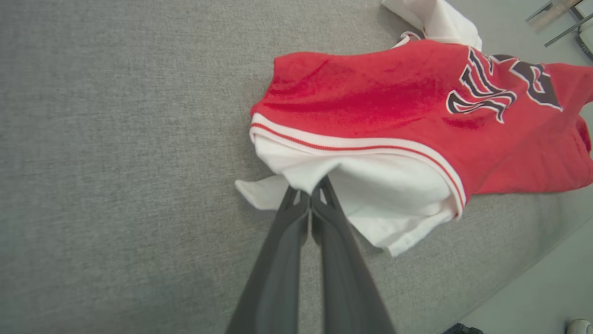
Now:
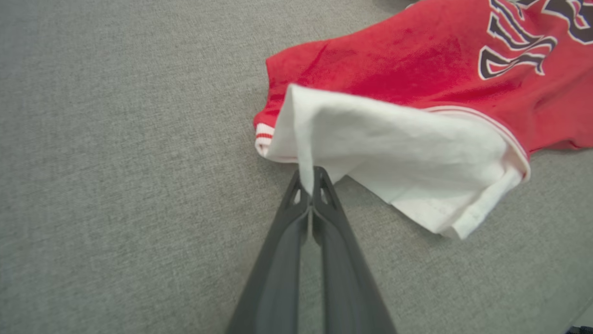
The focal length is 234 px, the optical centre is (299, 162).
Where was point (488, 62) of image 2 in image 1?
[454, 103]
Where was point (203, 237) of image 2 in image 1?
[188, 199]
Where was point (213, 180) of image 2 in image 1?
[204, 151]
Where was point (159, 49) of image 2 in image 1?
[170, 10]
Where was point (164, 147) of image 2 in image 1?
[163, 111]
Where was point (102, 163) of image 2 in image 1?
[101, 113]
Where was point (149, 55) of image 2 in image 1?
[159, 13]
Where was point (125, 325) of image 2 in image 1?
[108, 261]
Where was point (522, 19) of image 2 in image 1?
[491, 73]
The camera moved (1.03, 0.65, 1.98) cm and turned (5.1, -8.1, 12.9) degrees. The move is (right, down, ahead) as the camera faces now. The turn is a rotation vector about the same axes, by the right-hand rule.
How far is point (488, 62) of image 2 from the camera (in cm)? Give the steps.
Same point in image 1: (454, 103)
Lens distortion: too large to triangulate
Depth ≈ 15.0 cm
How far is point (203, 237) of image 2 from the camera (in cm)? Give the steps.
Same point in image 1: (188, 199)
Lens distortion: small
With the camera's turn undone = (188, 199) rotated by (-5.1, 8.1, -12.9) degrees = (237, 238)
Disparity in x = 237 - 203 = 34 px
Pixels from centre = 237 - 299 = -62 px
Depth = (focal length · move right - pixels from centre · move ahead) / disparity = (234 · 1.03 - (-62) · 1.98) / 34 = (241.02 - (-122.76)) / 34 = 363.78 / 34 = 10.7 cm
